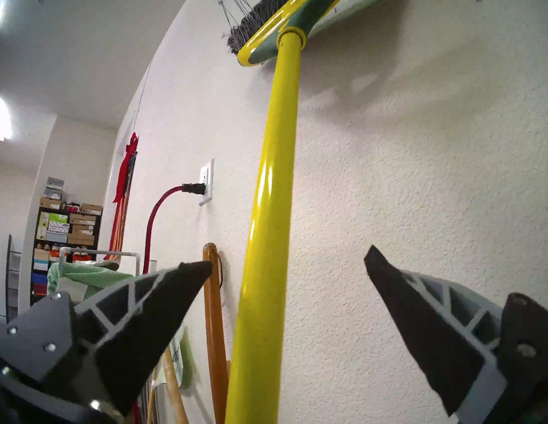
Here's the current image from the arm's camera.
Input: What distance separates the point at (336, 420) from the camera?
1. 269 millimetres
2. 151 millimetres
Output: 1
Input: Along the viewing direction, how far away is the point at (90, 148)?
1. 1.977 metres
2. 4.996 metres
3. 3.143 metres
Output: 3
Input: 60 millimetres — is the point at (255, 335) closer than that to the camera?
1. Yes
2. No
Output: 2
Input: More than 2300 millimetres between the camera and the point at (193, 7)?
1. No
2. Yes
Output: 1
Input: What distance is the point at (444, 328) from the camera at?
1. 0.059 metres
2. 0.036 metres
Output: 1
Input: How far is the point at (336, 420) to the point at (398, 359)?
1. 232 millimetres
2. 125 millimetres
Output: 2
